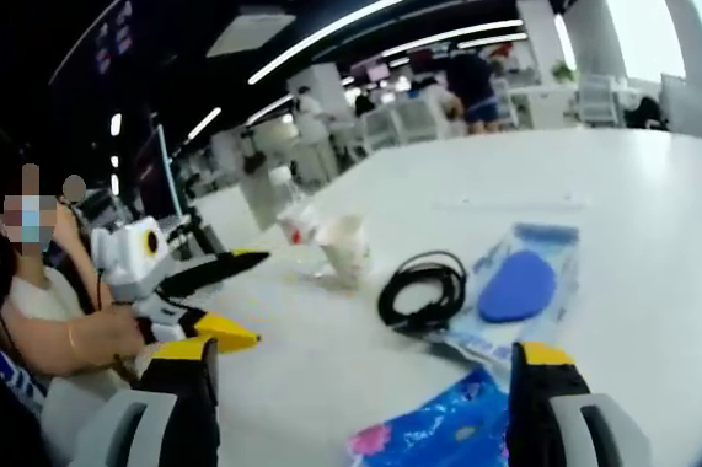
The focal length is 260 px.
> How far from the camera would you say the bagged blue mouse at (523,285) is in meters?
0.232 m
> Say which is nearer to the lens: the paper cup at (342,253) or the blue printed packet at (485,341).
The blue printed packet
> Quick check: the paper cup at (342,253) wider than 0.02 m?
Yep
